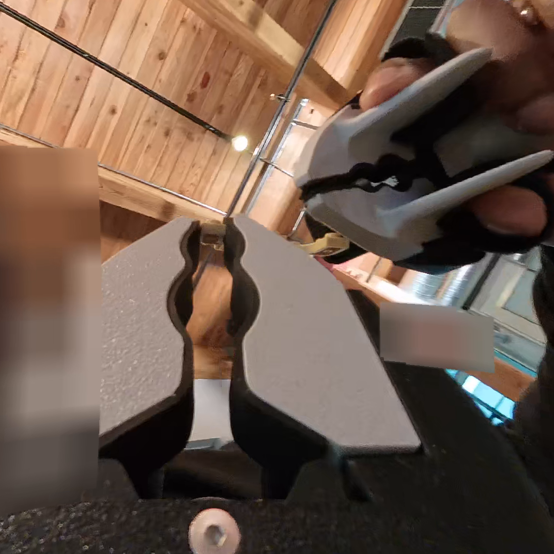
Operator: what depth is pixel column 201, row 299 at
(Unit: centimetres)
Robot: 364.2 cm
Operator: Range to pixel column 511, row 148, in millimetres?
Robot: 167 mm
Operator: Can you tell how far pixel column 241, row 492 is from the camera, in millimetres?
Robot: 314 mm
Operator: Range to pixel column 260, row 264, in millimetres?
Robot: 103 mm
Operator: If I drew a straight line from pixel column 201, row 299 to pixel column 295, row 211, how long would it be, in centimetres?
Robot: 120.3 cm
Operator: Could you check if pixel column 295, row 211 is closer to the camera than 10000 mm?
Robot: Yes
